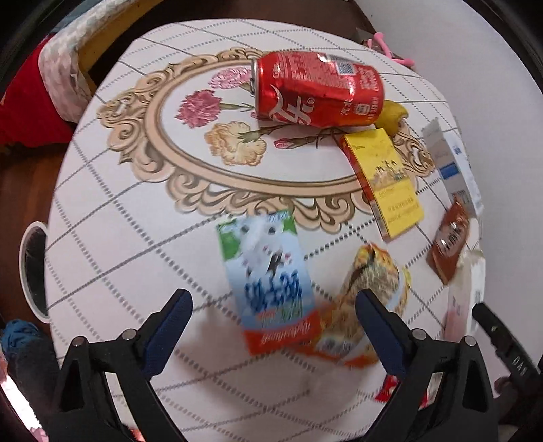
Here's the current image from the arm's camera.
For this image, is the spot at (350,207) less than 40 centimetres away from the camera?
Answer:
yes
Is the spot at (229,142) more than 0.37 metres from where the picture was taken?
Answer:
no
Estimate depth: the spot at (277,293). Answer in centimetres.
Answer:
11.9 centimetres
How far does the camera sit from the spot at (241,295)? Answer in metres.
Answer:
0.116 metres
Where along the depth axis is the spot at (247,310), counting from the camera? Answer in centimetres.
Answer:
11.6 centimetres
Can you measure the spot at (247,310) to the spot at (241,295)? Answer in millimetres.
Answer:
10 millimetres
